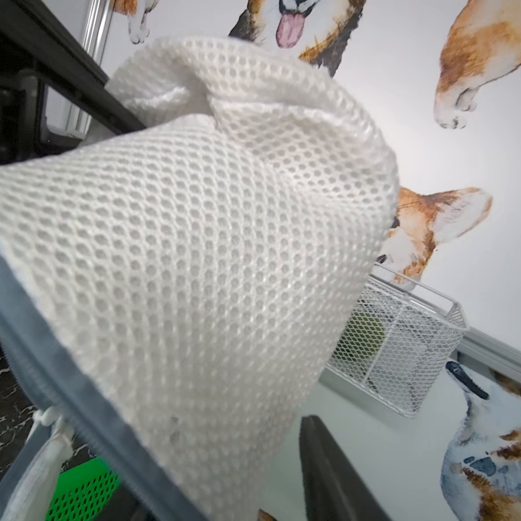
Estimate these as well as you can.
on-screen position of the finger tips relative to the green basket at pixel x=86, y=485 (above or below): Above.
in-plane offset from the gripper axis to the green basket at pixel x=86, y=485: 203 millimeters to the left and 315 millimeters down.
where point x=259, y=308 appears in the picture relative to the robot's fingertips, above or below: Above.
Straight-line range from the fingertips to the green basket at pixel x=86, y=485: 404 millimeters.
